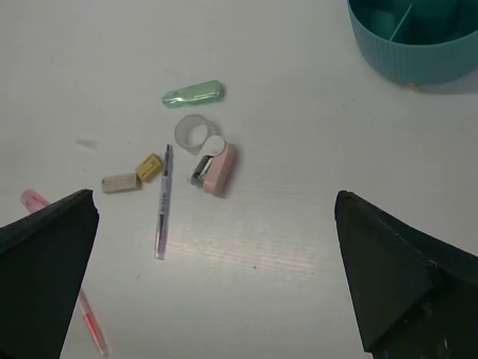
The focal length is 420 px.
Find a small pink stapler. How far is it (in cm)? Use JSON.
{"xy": [211, 172], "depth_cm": 48.1}
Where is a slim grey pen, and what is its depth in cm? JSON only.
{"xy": [165, 188], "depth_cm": 52.0}
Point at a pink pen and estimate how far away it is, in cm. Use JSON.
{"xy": [33, 200], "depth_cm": 58.9}
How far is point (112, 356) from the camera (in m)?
0.474
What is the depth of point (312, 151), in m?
0.469
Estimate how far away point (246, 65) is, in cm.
54.3
